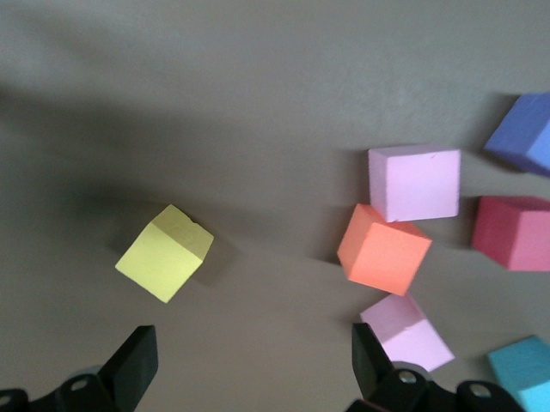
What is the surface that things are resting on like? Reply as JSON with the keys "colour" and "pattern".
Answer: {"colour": "grey", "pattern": "plain"}
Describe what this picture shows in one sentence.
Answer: Several brightly coloured blocks are scattered on a plain grey surface, with parts of a black gripper visible at the bottom edge.
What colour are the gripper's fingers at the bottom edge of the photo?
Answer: The gripper's fingers are black.
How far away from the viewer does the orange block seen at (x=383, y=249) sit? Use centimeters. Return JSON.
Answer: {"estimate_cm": 30.5}
